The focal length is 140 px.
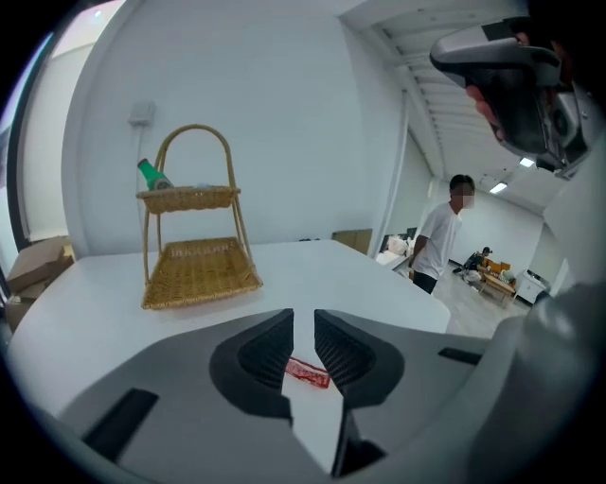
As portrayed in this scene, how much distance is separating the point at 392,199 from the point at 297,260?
4.804 feet

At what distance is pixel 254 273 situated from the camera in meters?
0.290

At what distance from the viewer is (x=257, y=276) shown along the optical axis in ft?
0.926

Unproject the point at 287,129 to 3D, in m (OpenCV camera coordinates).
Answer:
(-0.084, -0.523, 0.574)

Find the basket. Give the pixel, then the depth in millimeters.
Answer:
(194, 265), 319 millimeters

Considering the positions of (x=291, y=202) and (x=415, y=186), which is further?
(x=415, y=186)

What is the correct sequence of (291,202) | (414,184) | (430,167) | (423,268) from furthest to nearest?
(430,167) → (414,184) → (423,268) → (291,202)

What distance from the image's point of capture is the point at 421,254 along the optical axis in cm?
107.6

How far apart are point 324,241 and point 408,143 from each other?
241.7cm

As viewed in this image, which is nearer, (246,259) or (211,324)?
(211,324)

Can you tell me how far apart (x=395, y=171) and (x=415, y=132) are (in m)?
1.391

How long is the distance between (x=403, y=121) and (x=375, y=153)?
33.52 inches

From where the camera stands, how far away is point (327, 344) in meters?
0.084

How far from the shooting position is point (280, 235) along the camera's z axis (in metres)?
0.766

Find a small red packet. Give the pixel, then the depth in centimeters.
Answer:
(310, 371), 15.4 centimeters

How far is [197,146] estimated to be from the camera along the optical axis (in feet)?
1.323

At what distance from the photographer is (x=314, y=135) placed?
663mm

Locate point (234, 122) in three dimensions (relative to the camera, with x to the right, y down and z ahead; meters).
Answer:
(-0.283, -0.473, 0.440)

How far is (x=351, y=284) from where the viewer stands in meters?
0.401
